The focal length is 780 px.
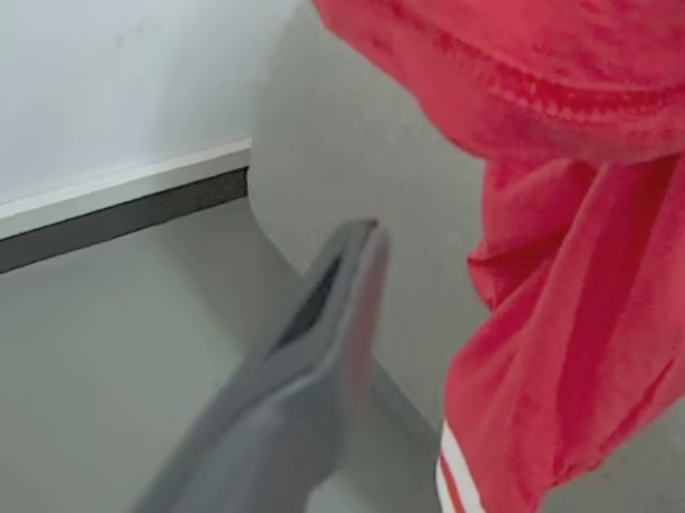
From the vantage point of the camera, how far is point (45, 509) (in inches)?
24.00

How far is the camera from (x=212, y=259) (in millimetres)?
796

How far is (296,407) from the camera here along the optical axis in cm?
8.3

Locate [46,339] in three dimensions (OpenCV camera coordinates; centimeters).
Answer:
(-23.5, 6.5, 71.1)

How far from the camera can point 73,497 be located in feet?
2.021

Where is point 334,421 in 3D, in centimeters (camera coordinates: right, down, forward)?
(0.0, 1.8, 9.0)

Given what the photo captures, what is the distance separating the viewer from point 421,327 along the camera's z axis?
519 mm

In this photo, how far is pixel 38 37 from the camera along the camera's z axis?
0.622m

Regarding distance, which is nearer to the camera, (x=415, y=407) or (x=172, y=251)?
(x=415, y=407)

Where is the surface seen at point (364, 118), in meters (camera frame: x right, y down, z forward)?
(0.015, -0.092, 0.518)

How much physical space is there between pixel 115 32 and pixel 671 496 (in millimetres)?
532

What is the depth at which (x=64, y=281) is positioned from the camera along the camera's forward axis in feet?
2.472

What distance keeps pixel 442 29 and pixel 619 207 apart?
0.044 m

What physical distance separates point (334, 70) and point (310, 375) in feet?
1.549

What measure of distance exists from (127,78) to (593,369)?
0.610 m

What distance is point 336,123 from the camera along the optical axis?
1.777 ft

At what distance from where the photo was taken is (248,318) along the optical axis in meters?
0.750

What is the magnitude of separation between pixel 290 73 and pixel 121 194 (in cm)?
24.8

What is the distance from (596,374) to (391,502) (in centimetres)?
51.7
